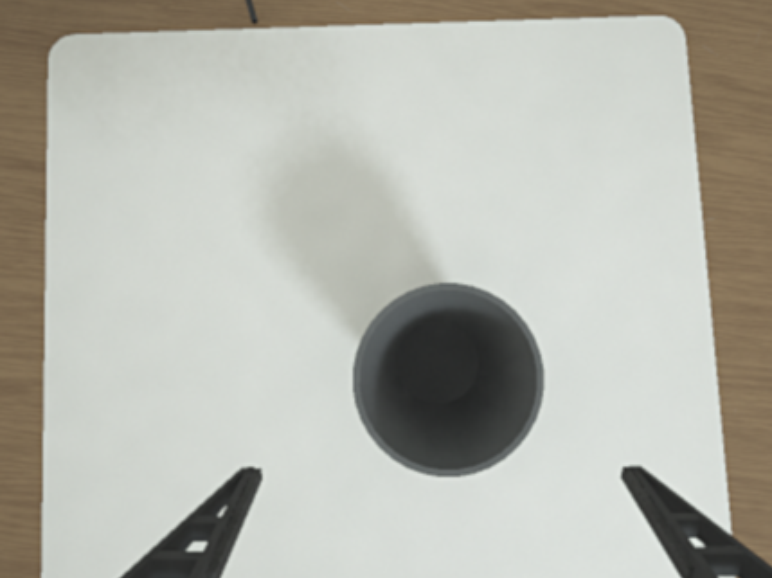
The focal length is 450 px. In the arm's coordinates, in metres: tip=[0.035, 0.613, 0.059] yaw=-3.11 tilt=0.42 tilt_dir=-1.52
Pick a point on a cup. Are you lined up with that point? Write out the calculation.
Cup: at (448, 380)
Where the gripper would land: (427, 392)
Error right in the picture ≈ 0.013 m
Error up in the picture ≈ 0.007 m
Picture right, in the arm's axes = (cos(yaw), sin(yaw)) = (cos(-3.11), sin(-3.11)) = (-1.000, -0.032)
Picture up, in the arm's axes = (-sin(yaw), cos(yaw)) = (0.032, -1.000)
Move = error right × picture right + error up × picture up = 0.013 × (-1.000, -0.032) + 0.007 × (0.032, -1.000) = (-0.013, -0.007) m
New position = tip + move = (0.035, 0.613) + (-0.013, -0.007) = (0.022, 0.606) m
Distance to move = √((-0.013)² + (-0.007)²) = 0.015 m
Lined up (within 0.02 m)? 0.015 < 0.02, so yes
